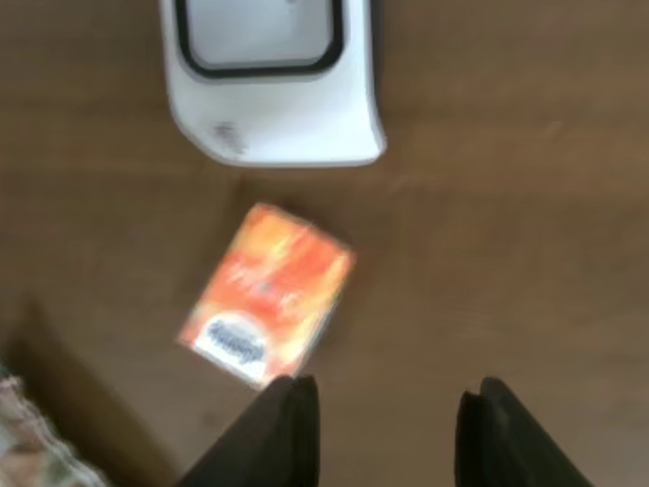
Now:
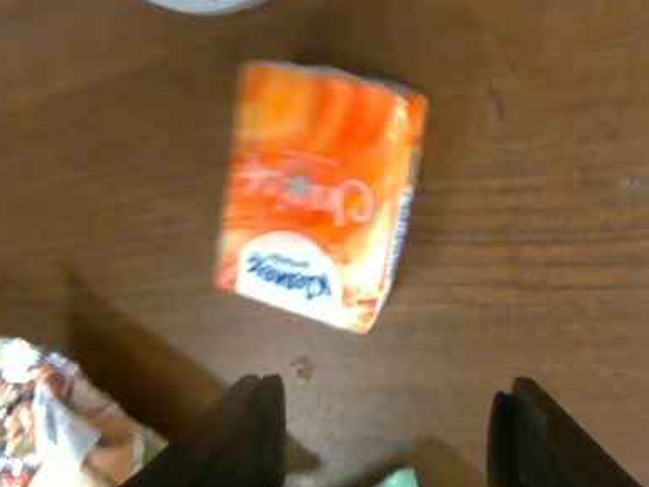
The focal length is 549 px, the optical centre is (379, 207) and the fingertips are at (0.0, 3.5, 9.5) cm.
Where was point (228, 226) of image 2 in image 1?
[206, 300]
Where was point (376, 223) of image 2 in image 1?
[306, 321]
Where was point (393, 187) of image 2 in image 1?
[323, 303]
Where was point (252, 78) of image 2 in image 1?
[258, 211]
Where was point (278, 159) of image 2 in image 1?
[258, 266]
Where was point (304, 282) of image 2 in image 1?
[246, 349]
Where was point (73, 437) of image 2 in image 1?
out of view
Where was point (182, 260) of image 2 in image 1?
[143, 314]
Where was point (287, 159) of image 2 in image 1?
[263, 268]
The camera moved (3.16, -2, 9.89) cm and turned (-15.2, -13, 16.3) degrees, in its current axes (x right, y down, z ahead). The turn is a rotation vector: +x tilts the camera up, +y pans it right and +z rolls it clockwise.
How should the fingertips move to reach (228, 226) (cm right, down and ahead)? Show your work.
In image 1: (206, 300)
Lens distortion: small
With the camera's turn undone = (206, 300) rotated by (15.2, 13, -16.3) degrees = (347, 179)
Parallax in x = 347 − 228 = 119 px
Pixels from centre = 347 − 379 = -32 px
Depth = (focal length × move right − pixels from centre × move ahead) / parallax = (549 × 3.16 − (-32) × 9.89) / 119 = (1734.84 − (-316.48)) / 119 = 2051.32 / 119 = 17.2 cm
Right of the camera = (x − centre x) × depth / focal length = (228 − 379) × 17.2 / 549 = -4.7 cm
Down from the camera = (y − centre y) × depth / focal length = (226 − 207) × 17.2 / 549 = 0.6 cm
Offset = (right, down, depth) − fingertips = (-4.7, 0.6, 17.2) − (0.0, 3.5, 9.5) = (-4.7, -2.9, 7.7) cm
Would the fingertips close on that exact spot? no
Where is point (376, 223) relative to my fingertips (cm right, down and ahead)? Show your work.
In image 1: (306, 321)
Lens distortion: small
With the camera's turn undone = (306, 321) rotated by (15.2, 13, -16.3) degrees = (444, 173)
Parallax in x = 444 − 376 = 68 px
Pixels from centre = 444 − 379 = 65 px
Depth = (focal length × move right − pixels from centre × move ahead) / parallax = (549 × 3.16 − 65 × 9.89) / 68 = (1734.84 − 642.85) / 68 = 1091.99 / 68 = 16.1 cm
Right of the camera = (x − centre x) × depth / focal length = (376 − 379) × 16.1 / 549 = -0.1 cm
Down from the camera = (y − centre y) × depth / focal length = (223 − 207) × 16.1 / 549 = 0.5 cm
Offset = (right, down, depth) − fingertips = (-0.1, 0.5, 16.1) − (0.0, 3.5, 9.5) = (-0.1, -3.0, 6.6) cm
Would the fingertips close on that exact spot? no
